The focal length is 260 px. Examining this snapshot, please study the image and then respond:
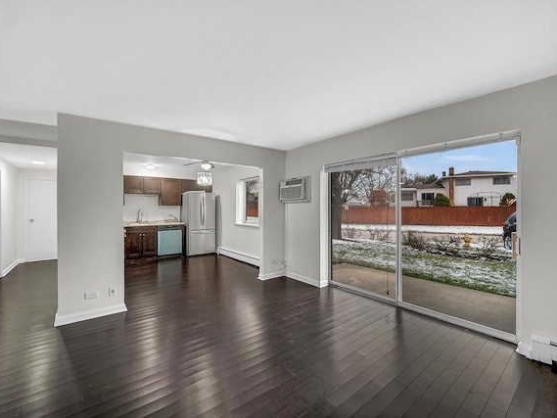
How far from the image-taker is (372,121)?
3.49 metres

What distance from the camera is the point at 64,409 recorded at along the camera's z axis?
1.73 m

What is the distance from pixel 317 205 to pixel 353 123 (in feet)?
4.94

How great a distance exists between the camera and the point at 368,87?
2.50 meters

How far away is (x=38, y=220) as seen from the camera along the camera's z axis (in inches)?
249

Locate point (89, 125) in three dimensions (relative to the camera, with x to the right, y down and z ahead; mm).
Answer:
(-2334, -1028, 3190)

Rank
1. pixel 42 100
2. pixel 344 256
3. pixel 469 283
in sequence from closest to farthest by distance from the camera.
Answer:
pixel 42 100, pixel 469 283, pixel 344 256

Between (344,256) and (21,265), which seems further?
(21,265)

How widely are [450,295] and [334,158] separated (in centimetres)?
252

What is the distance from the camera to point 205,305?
359 cm

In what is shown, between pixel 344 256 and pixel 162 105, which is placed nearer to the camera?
pixel 162 105

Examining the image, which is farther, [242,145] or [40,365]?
[242,145]

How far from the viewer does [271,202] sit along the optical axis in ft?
16.4

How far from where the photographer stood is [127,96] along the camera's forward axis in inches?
103

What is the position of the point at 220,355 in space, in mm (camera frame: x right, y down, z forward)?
(-533, 1351, 2388)

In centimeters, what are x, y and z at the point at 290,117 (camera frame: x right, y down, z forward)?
(15, -116, 331)

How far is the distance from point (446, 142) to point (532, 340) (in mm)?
2071

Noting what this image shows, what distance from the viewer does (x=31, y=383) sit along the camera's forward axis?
2.00 m

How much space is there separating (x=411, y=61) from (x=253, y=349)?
286 centimetres

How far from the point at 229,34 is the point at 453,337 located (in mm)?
3450

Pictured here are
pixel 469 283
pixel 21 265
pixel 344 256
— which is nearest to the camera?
pixel 469 283

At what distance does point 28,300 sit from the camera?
12.3 feet

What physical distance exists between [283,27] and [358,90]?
3.86ft
